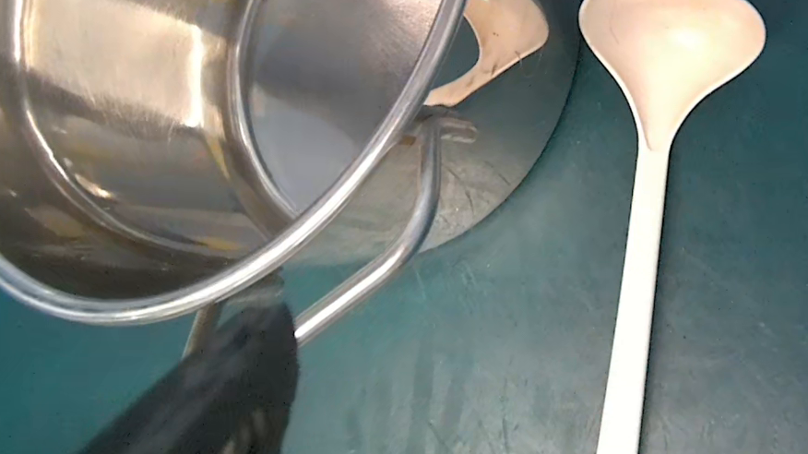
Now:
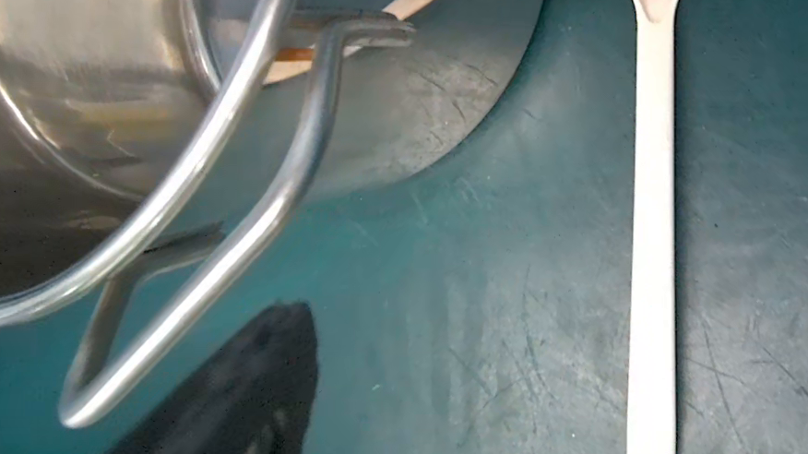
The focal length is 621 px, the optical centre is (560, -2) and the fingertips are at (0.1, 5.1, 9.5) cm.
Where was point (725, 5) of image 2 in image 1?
[712, 146]
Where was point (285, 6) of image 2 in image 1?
[415, 101]
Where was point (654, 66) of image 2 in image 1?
[649, 189]
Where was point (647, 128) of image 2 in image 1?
[636, 242]
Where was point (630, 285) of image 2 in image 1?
[605, 383]
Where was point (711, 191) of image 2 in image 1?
[684, 306]
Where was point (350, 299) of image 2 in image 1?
[340, 361]
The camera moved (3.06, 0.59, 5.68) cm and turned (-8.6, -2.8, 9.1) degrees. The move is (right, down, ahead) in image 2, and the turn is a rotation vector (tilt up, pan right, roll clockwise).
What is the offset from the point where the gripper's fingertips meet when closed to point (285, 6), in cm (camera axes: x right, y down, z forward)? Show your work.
Same point in image 1: (415, 101)
Lens distortion: small
Without the rotation = (415, 101) rotated by (8.6, 2.8, -9.1) degrees = (459, 25)
Disparity in x = 459 − 285 = 174 px
Pixels from centre = 459 − 560 = -101 px
Depth = (focal length × move right − pixels from centre × move ahead) / disparity = (621 × 3.06 − (-101) × 5.68) / 174 = (1900.26 − (-573.68)) / 174 = 2473.94 / 174 = 14.2 cm
Right of the camera = (x − centre x) × depth / focal length = (285 − 560) × 14.2 / 621 = -6.3 cm
Down from the camera = (y − centre y) × depth / focal length = (6 − (-2)) × 14.2 / 621 = 0.2 cm
Offset = (right, down, depth) − fingertips = (-6.3, 0.2, 14.2) − (0.1, 5.1, 9.5) = (-6.4, -4.9, 4.7) cm
Between the fingers? no
